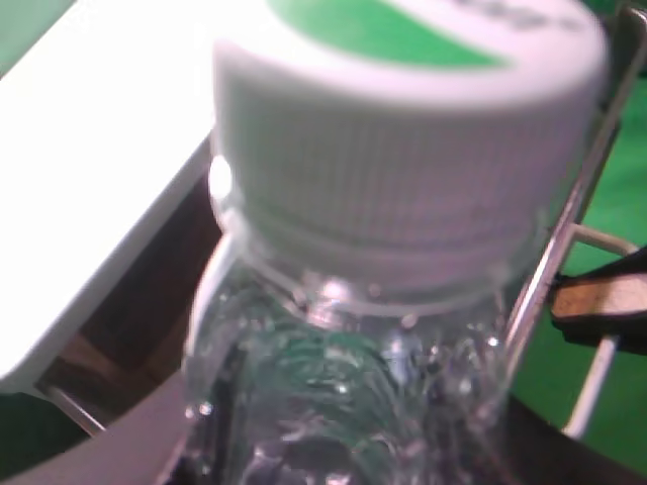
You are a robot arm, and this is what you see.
The point at 43,333 lies at roughly 23.7 centimeters from the camera.
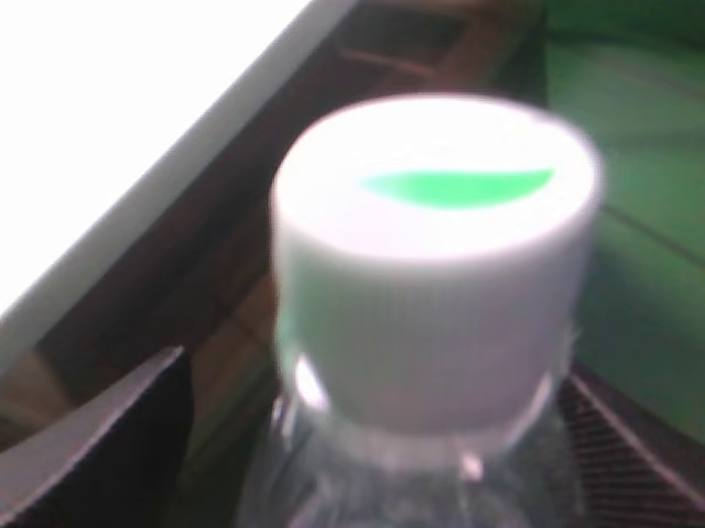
The point at 25,163 lies at roughly 19.4 centimeters from the camera.
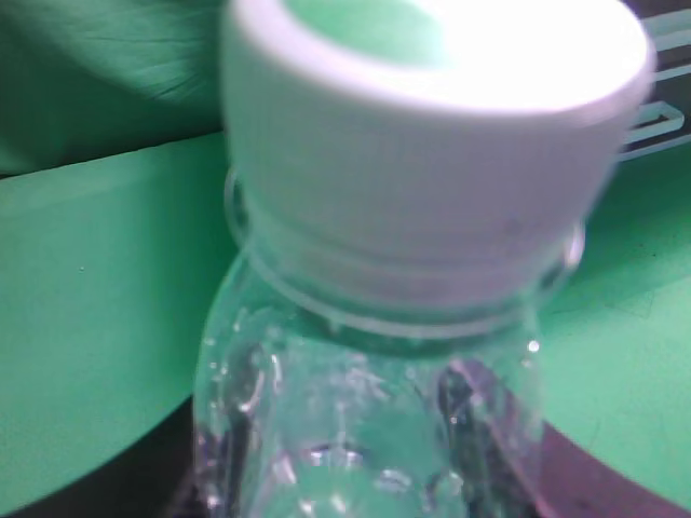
The point at 40,19 lies at roughly 47.6 centimeters from the camera.
